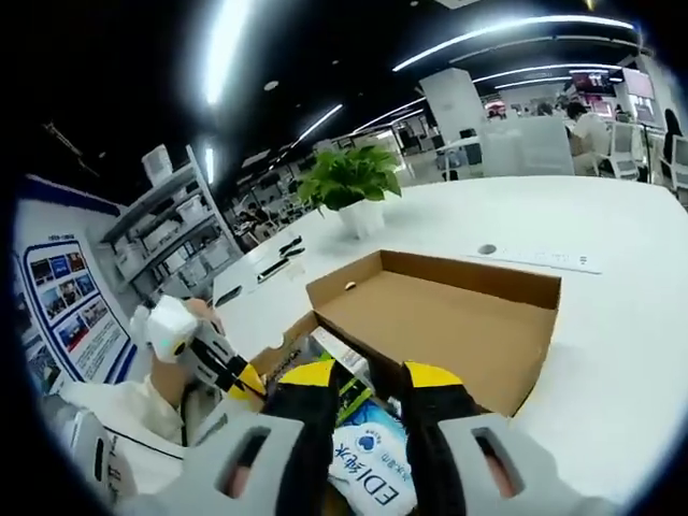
**For this image, determine the depth of the point at x=356, y=231. Measure in mm. Tell me briefly.**
Around 794 mm.

**How far away from the viewer does the point at x=319, y=218 sit in mm? Tell me briefly.**
I'd say 1467 mm.

**Where along the depth axis is the point at x=230, y=272, counting from the camera in mm? Tell me briefly.**
About 1340 mm.

**Estimate the camera's range to the point at x=264, y=344. Measure in mm. Tell me briefly.**
475 mm.

**Figure out whether the point at x=463, y=218 or the point at x=224, y=357 is nearer the camera. Tell me briefly.**
Should be the point at x=224, y=357.

